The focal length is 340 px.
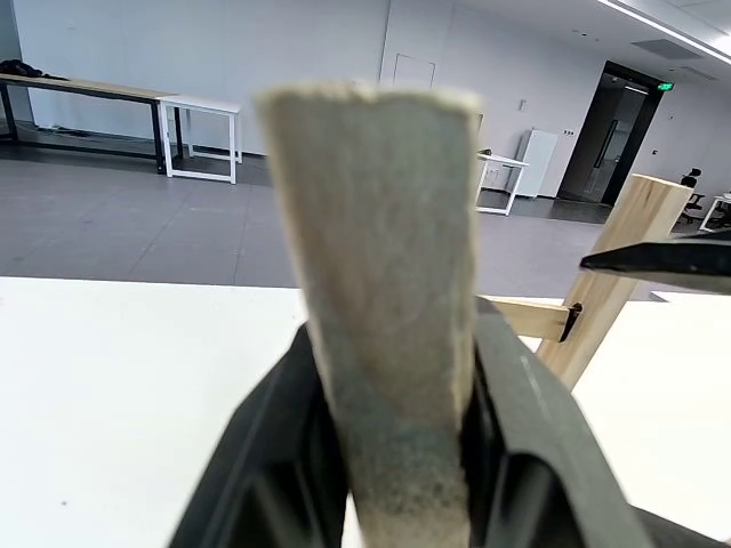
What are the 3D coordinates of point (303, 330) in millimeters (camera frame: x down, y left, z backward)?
(8, 15, -71)

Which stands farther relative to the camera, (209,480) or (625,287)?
(625,287)

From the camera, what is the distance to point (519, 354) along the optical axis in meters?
0.06

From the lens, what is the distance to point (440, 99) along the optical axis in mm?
47

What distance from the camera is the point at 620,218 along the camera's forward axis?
216 millimetres

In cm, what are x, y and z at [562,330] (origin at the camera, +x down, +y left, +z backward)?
(2.7, -12.9, -24.3)

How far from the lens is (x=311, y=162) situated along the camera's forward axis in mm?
49

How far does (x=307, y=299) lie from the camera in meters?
0.06

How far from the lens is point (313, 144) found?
0.05 metres

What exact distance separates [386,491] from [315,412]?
0.02 meters

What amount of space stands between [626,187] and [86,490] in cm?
38.5

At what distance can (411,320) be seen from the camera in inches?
2.20

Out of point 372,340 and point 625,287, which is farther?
point 625,287

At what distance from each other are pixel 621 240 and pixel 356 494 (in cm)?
22.6

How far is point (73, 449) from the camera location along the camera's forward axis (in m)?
0.23

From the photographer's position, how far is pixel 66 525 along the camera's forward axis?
0.19 meters

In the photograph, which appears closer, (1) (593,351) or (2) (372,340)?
(2) (372,340)

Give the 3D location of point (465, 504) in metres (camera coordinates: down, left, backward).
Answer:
(0.039, -0.016, -0.064)

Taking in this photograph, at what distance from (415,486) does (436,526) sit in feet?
0.04

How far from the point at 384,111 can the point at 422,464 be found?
0.190ft

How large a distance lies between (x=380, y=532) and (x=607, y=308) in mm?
222
